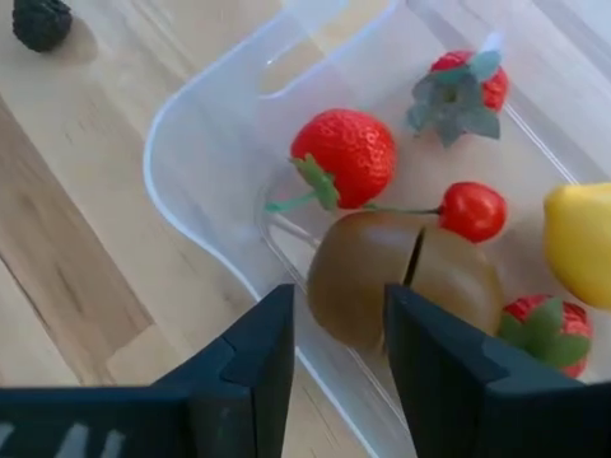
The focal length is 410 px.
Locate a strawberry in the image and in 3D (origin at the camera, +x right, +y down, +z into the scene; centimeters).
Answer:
[345,155], at (1.4, -2.6, 14.7)

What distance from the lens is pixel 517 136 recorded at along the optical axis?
0.181m

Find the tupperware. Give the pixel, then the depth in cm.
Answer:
(190, 191), 18.9 cm

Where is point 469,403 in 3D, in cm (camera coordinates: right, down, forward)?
(2.5, 2.7, 6.3)

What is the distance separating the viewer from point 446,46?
18.8cm

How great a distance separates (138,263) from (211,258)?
0.113ft

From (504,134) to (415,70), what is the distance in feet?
0.160

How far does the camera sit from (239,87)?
19.4 centimetres

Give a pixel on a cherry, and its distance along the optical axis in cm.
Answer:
[475,209], 15.3 cm

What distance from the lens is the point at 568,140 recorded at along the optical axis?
179 mm

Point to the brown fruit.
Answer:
(401, 280)

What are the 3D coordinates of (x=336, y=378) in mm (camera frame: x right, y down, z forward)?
(13, 64, 177)

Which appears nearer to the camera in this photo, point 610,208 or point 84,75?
point 610,208

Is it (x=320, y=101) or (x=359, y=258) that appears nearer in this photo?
(x=359, y=258)

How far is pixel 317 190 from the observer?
0.152 metres

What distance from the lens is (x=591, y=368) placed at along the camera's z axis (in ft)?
0.553

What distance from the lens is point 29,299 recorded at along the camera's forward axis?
0.192 m

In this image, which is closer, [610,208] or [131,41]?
[610,208]

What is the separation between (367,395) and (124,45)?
19.9 centimetres

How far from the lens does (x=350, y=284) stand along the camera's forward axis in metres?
0.134

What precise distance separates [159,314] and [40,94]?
12.3 centimetres
